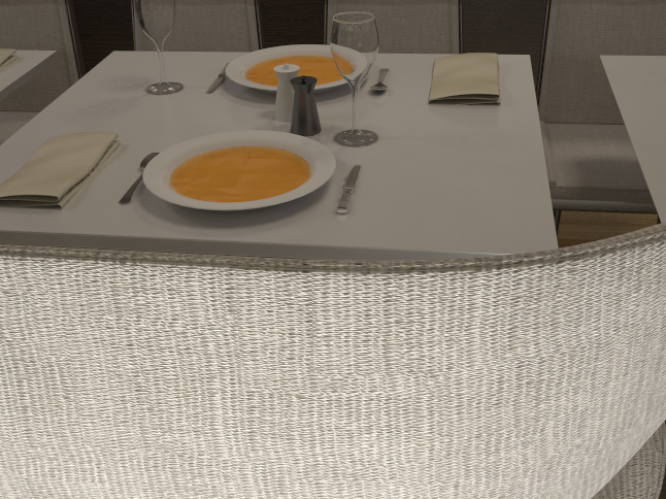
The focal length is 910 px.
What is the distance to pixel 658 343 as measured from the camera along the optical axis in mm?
693

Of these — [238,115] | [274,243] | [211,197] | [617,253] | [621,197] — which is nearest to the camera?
[617,253]

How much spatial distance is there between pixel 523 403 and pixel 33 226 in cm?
97

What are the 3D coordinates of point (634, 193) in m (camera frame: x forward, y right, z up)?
(2.11, 0.69, 0.13)

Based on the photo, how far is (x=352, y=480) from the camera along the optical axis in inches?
27.3

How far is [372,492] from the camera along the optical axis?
0.70 meters

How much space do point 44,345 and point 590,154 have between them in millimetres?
1851

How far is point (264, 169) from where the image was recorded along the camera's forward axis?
153 cm

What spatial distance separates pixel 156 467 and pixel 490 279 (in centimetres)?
30

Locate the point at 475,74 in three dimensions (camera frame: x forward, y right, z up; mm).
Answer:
(1937, 304, 372)

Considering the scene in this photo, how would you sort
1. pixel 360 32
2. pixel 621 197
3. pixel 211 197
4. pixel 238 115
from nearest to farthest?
pixel 211 197 → pixel 360 32 → pixel 238 115 → pixel 621 197

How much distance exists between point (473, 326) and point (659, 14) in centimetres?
201

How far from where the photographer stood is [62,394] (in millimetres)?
691

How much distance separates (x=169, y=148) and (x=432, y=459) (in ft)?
3.36

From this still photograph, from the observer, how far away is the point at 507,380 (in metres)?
0.66

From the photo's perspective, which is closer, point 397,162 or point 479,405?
point 479,405

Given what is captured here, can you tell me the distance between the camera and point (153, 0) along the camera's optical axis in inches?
72.3

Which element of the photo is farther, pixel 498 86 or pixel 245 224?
pixel 498 86

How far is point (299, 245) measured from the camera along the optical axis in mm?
1343

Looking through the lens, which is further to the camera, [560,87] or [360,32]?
[560,87]

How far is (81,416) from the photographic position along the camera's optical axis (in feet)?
2.29

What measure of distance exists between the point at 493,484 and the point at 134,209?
0.90 m

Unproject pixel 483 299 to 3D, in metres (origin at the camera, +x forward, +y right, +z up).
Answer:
(0.62, 0.10, -0.03)
